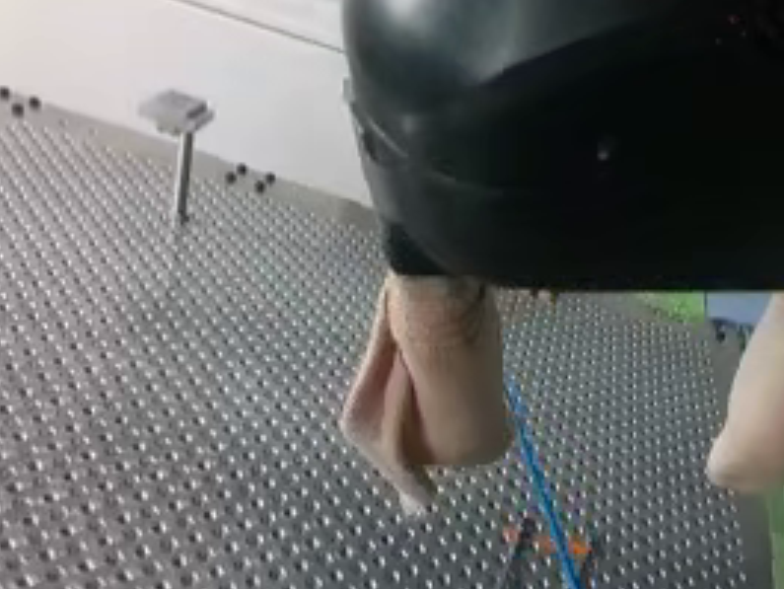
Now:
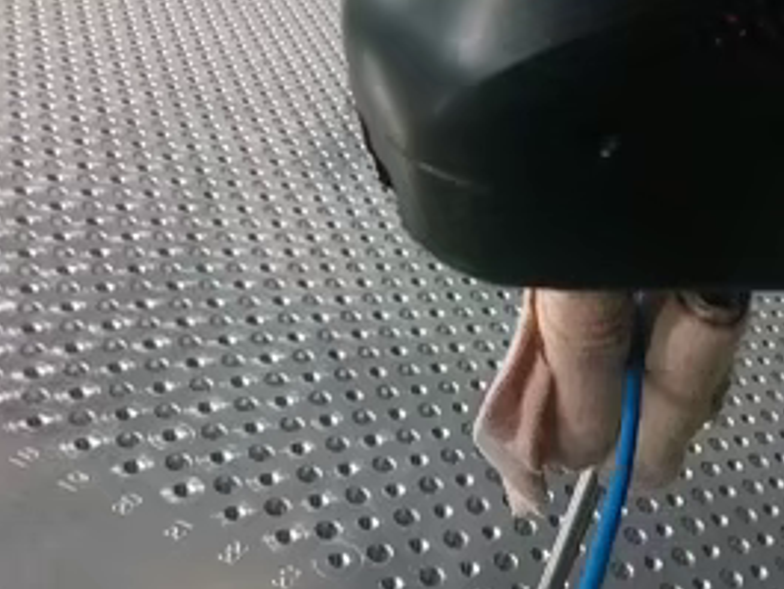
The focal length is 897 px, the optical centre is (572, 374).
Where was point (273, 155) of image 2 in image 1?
[146, 380]
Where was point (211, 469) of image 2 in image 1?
out of view
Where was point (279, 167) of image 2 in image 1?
[155, 393]
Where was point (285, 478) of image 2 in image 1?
out of view
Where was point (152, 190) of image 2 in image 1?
[53, 444]
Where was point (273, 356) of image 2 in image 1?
out of view
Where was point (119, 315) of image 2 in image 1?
[69, 584]
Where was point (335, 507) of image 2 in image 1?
out of view
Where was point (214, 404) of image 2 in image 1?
out of view
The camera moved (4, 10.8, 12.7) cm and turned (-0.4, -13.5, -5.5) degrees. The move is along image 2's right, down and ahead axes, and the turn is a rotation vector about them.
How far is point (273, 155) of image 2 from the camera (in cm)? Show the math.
Match in image 1: (146, 380)
Lens distortion: small
Without the rotation = (146, 380) rotated by (0.4, 13.5, 5.5) degrees = (384, 345)
Shift in y = 345 - 155 = 190 px
Pixels from centre = 345 - 374 = -29 px
Depth = (focal length × move down - pixels from centre × move ahead) / shift = (897 × 10.8 - (-29) × 12.7) / 190 = (9687.6 - (-368.3)) / 190 = 10055.9 / 190 = 52.9 cm
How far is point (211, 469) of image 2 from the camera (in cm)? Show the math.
Match in image 1: out of view, so can't triangulate
Depth by eye ≈ 32.2 cm
